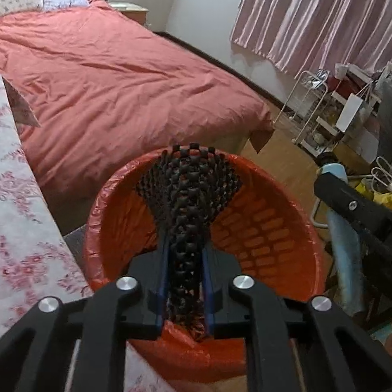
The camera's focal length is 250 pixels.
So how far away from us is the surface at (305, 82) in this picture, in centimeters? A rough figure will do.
177 centimeters
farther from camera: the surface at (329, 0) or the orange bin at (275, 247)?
The surface at (329, 0)
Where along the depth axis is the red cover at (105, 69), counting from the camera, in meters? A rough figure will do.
0.93 meters
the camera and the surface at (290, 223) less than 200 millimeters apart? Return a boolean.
False
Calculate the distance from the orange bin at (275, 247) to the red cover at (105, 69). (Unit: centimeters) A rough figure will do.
98 centimeters
